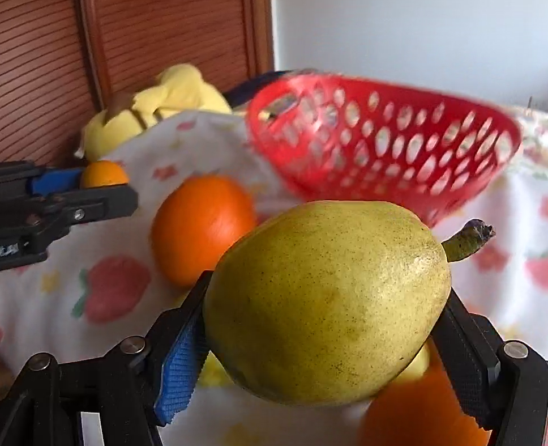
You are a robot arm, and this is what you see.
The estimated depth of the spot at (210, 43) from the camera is 111.5 centimetres.
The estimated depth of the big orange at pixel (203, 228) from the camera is 23.6 centimetres.
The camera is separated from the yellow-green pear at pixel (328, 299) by 7.2 centimetres.
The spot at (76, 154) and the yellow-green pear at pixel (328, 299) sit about 80.1 centimetres from each other.
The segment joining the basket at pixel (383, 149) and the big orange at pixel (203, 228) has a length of 24.6 centimetres.
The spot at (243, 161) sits 42.6 centimetres from the camera.
